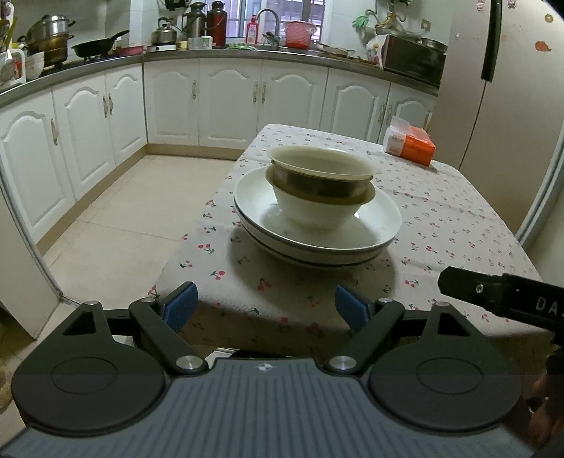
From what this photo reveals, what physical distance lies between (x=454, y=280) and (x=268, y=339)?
0.153 metres

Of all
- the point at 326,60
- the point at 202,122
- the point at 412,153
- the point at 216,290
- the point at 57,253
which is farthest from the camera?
the point at 202,122

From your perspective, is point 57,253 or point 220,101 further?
point 220,101

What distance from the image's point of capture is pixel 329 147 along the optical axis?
1.754 feet

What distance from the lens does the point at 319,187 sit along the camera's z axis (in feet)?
0.666

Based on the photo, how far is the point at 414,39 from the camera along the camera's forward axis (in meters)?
1.151

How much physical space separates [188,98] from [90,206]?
820mm

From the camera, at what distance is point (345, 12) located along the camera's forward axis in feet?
4.275

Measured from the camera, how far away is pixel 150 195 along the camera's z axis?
121.4 cm

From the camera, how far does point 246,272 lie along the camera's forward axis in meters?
0.231

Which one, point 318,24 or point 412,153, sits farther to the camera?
point 318,24

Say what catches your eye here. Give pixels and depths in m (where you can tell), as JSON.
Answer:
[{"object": "white bowl", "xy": [314, 215], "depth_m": 0.221}, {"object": "plates", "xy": [317, 243]}, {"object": "tissue pack", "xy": [411, 144], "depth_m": 0.523}, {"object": "table", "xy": [458, 218], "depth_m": 0.361}]

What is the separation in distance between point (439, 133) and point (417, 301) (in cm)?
104.3

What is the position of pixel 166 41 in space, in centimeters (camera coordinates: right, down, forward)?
(-68.1, -117.6, 130.7)

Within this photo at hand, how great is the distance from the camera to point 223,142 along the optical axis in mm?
1509

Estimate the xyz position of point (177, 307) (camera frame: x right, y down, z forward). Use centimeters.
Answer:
(-4.0, 3.8, 10.4)

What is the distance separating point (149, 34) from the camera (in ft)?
4.407

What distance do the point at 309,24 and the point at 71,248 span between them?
189.1 cm
